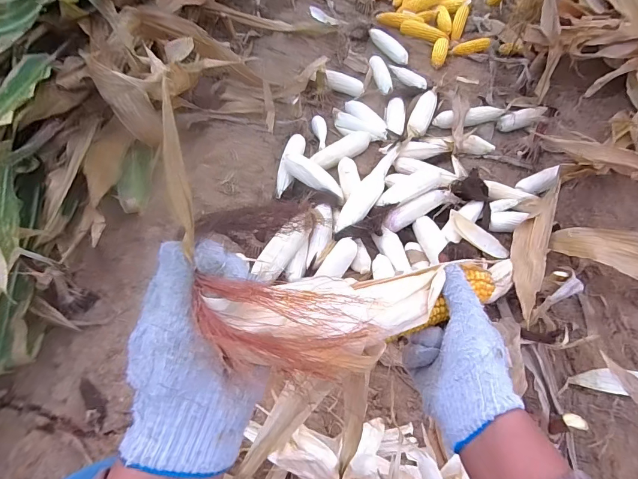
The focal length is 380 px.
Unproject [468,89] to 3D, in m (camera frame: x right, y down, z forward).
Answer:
(0.512, -0.511, 1.240)

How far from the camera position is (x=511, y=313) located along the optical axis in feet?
2.598

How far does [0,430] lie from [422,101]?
1.283 meters

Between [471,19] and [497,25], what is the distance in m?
0.109

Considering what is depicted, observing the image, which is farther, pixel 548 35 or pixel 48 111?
pixel 548 35

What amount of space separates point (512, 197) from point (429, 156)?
26.2cm

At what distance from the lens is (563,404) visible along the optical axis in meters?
0.762

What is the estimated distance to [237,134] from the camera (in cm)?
110.0

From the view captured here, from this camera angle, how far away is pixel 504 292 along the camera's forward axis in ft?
2.621

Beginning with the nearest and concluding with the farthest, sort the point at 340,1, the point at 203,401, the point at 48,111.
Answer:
the point at 203,401, the point at 48,111, the point at 340,1

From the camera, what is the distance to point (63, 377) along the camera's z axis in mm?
810

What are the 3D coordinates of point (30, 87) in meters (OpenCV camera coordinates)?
(-0.598, -0.319, 0.854)

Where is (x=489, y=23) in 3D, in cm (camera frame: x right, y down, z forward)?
(66.4, -83.5, 139.8)

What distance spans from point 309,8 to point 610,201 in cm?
124.9

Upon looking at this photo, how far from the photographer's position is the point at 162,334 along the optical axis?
23.9 centimetres

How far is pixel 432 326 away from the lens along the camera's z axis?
0.355 m

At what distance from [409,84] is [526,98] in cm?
39.4

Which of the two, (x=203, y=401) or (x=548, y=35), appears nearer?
(x=203, y=401)

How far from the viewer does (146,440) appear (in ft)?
0.789

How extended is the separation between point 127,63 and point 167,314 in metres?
1.014

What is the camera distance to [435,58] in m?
1.335

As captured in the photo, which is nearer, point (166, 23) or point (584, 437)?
point (584, 437)

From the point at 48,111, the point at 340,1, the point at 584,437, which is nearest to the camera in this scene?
the point at 584,437
